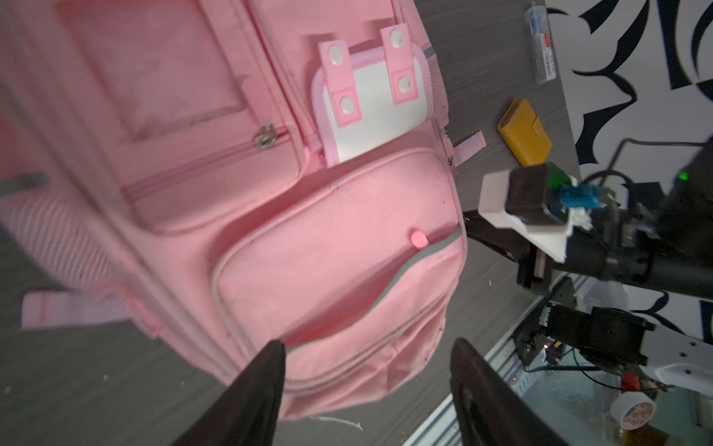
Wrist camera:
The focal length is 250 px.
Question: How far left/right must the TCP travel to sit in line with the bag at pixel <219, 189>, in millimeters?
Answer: left 89

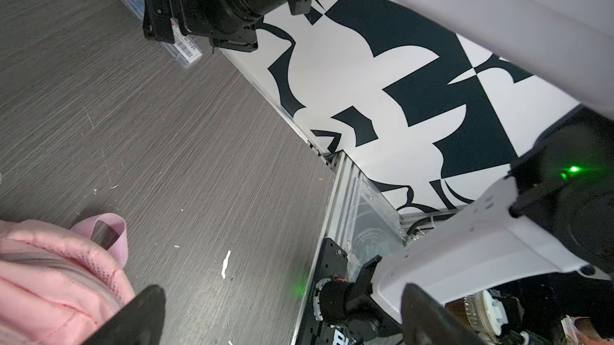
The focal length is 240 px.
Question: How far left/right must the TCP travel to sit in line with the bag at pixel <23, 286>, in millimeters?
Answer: left 179

